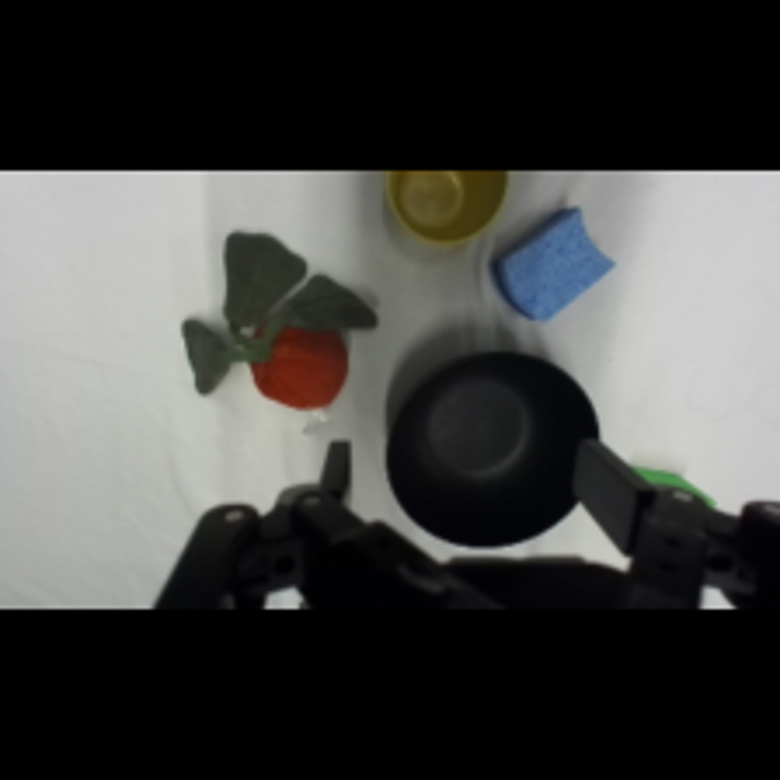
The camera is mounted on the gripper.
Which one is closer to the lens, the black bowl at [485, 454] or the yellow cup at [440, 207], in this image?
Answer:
The yellow cup
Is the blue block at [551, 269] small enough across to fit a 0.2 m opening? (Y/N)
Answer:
Y
